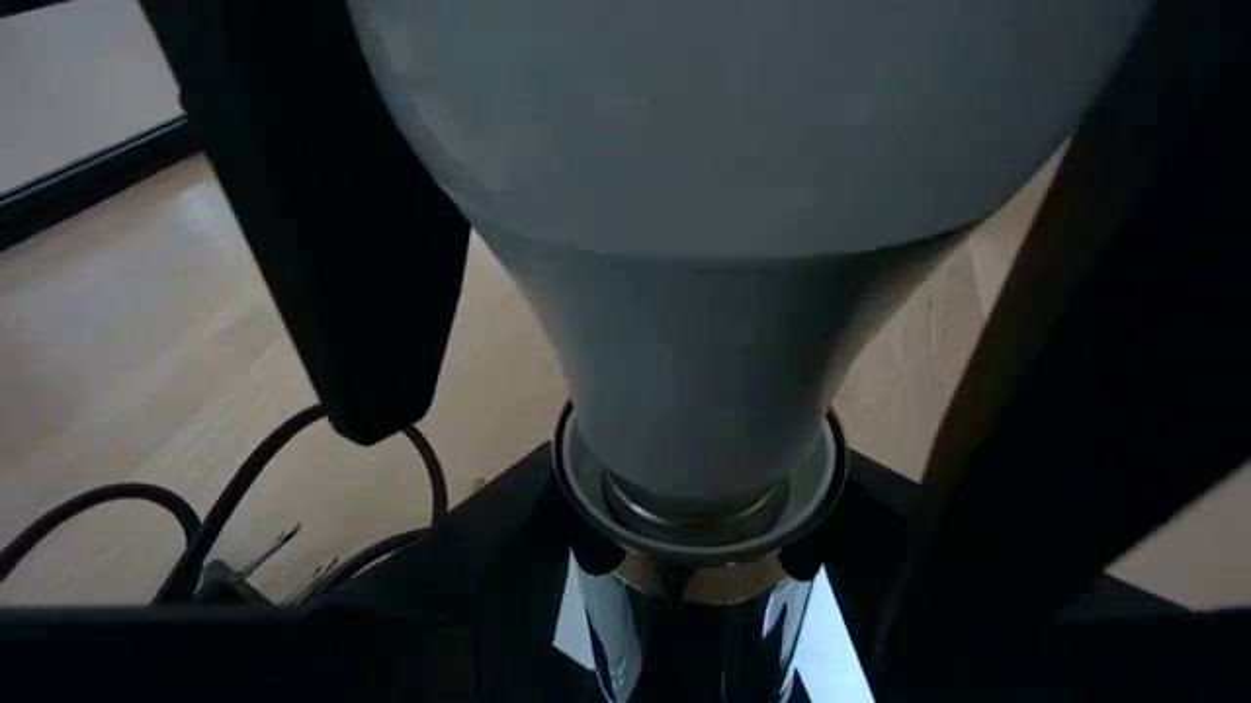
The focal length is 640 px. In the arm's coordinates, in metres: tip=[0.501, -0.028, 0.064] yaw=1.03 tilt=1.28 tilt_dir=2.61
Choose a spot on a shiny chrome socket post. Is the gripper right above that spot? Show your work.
Shiny chrome socket post: at (696, 588)
Where the gripper would land: (685, 654)
Error right in the picture: about -0.002 m
Error up in the picture: about -0.028 m (measured in the arm's xy plane; from this camera angle, the point appears above the landing spot)
Picture right, in the arm's axes = (cos(yaw), sin(yaw)) = (cos(1.03), sin(1.03)) = (0.515, 0.857)
Picture up, in the arm's axes = (-sin(yaw), cos(yaw)) = (-0.857, 0.515)
Move = error right * picture right + error up * picture up = -0.002 * (0.515, 0.857) + (-0.028) * (-0.857, 0.515) = (0.023, -0.016) m
New position = tip + move = (0.501, -0.028) + (0.023, -0.016) = (0.524, -0.044) m
Length of the move = sqrt(0.023^2 + (-0.016)^2) = 0.028 m
Lined up (within 0.02 m)? 0.028 >= 0.02, so no
